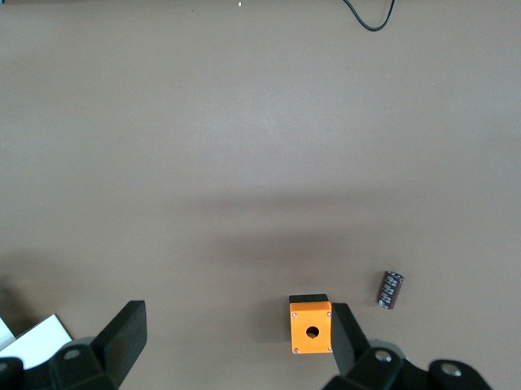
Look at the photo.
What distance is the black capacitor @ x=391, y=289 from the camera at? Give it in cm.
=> Looks like 55.3 cm.
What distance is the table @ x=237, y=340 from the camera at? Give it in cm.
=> Looks like 60.2 cm.
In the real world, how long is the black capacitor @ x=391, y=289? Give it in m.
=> Around 0.066 m long.
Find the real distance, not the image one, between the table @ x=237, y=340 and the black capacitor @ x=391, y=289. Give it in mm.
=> I get 303 mm.
